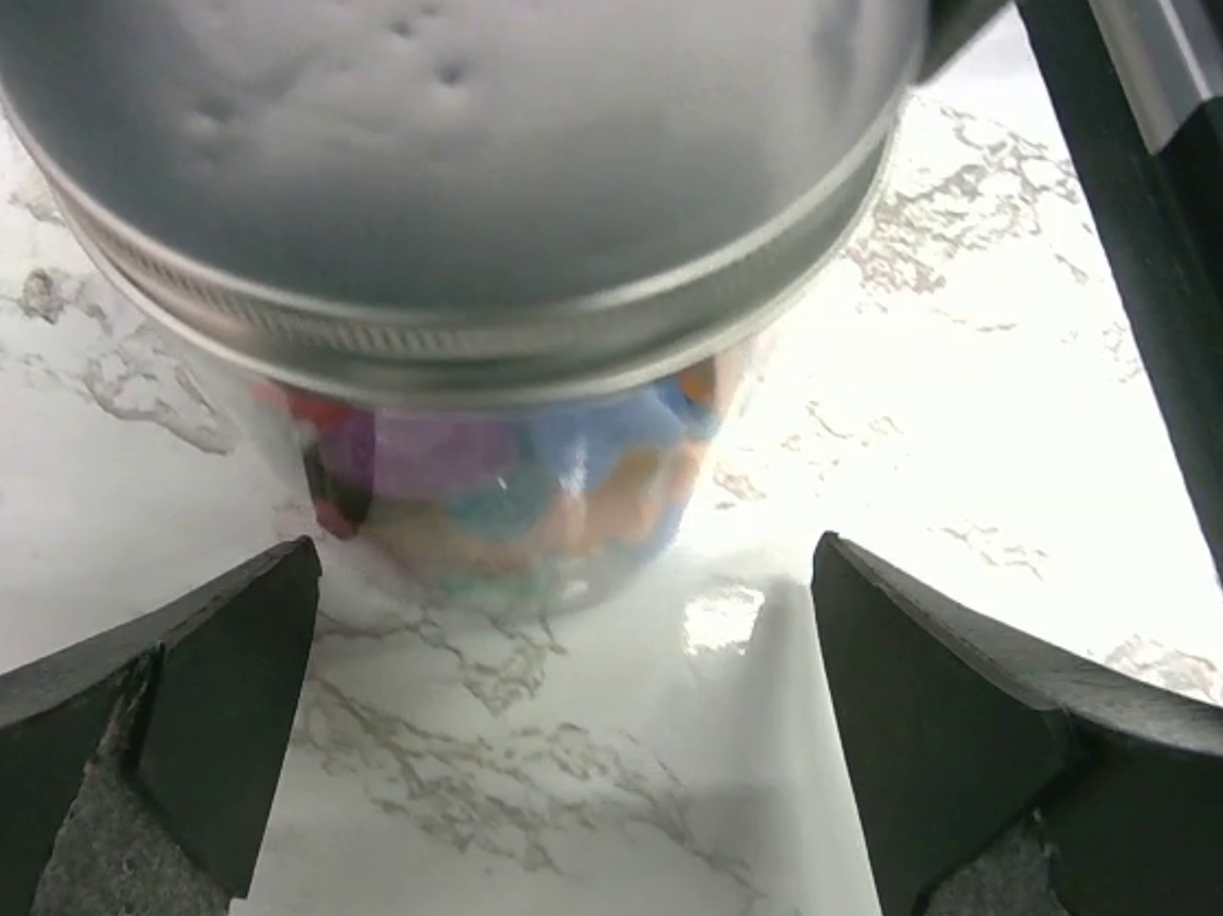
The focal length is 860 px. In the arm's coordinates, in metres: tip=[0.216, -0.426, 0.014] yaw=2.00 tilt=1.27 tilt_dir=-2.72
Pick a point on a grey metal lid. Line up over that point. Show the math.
Grey metal lid: pixel (461, 163)
Where the gripper would land: (564, 564)
Gap right in the image ≈ -0.009 m
Gap up in the image ≈ 0.006 m
Image right, in the arm's axes = (cos(yaw), sin(yaw)) = (cos(2.00), sin(2.00)) = (-0.416, 0.909)
Image up, in the arm's axes = (-sin(yaw), cos(yaw)) = (-0.909, -0.416)
Move = gap right · image right + gap up · image up = -0.009 · (-0.416, 0.909) + 0.006 · (-0.909, -0.416) = (-0.002, -0.011) m
Target = tip + move = (0.216, -0.426) + (-0.002, -0.011) = (0.214, -0.437) m
Length of the move = √((-0.002)² + (-0.011)²) = 0.011 m
Already lined up (within 0.02 m)? 0.011 < 0.02, so yes
